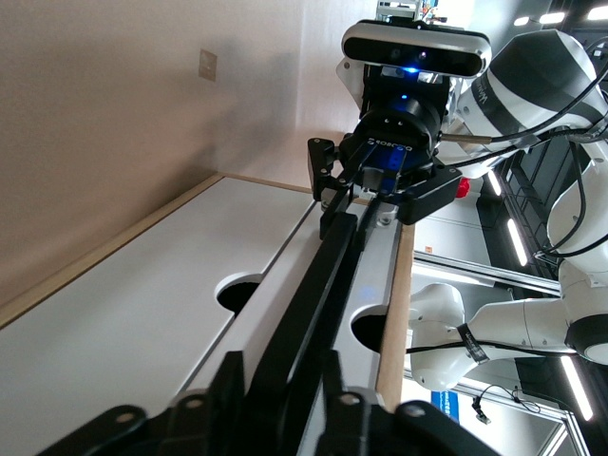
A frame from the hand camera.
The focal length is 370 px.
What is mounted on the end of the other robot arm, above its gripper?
A camera
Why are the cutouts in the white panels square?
They aren't square; they're rounded.
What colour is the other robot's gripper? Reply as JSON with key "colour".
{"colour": "black"}
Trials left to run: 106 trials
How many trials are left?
106 trials
Check: pixel (236, 90) nearer than 18cm to camera? (Y/N)
N.
Could you tell me how far apart pixel (155, 366) and pixel (593, 95) really are? Answer in cm. Leave out the unit.
47.3
How much farther off is pixel (336, 204) than the bar near (314, 303)? Answer in cm. Leave out the unit.
9.5
